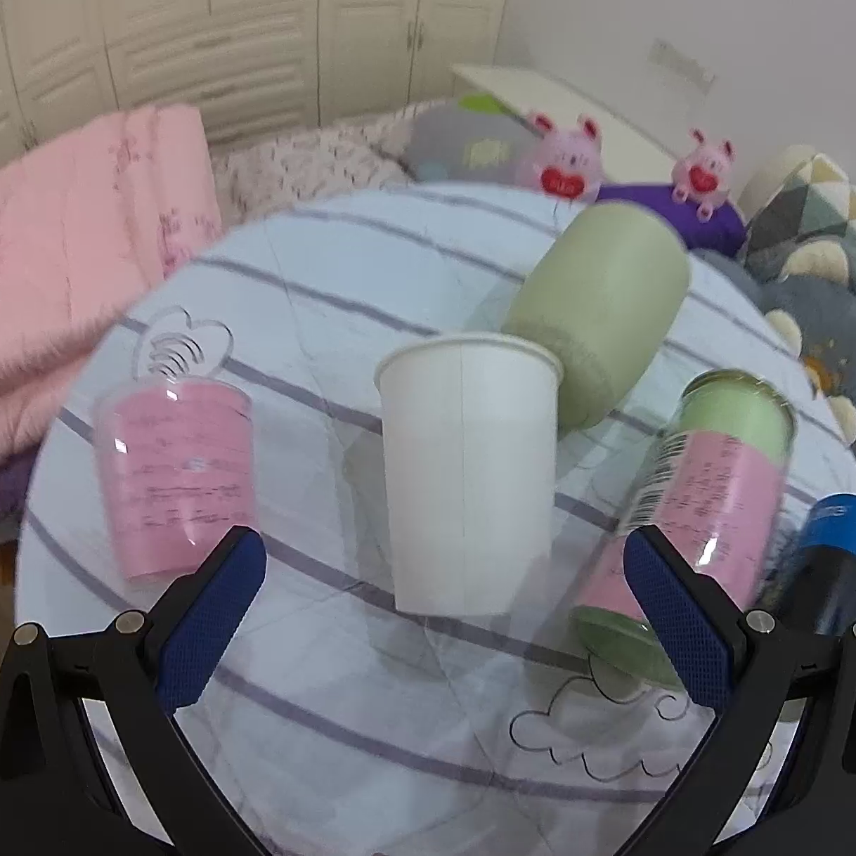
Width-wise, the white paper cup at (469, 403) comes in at 0.058 metres.
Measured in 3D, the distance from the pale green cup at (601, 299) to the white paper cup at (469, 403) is 0.082 metres.
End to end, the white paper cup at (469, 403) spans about 0.089 metres.
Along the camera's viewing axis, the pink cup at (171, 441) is 0.123 metres out.
